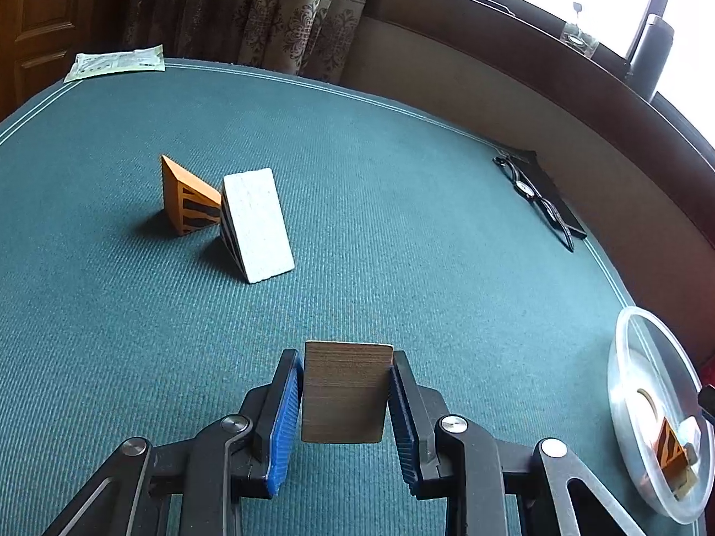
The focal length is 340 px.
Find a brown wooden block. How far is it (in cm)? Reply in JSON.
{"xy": [345, 394], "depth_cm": 10.9}
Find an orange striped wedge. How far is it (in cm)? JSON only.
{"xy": [187, 198], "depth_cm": 16.8}
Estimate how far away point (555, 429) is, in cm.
16.7
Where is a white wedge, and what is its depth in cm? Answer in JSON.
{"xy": [257, 224], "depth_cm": 17.8}
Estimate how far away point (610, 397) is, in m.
0.188
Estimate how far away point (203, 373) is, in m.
0.137
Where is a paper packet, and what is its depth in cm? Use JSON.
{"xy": [115, 61], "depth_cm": 32.7}
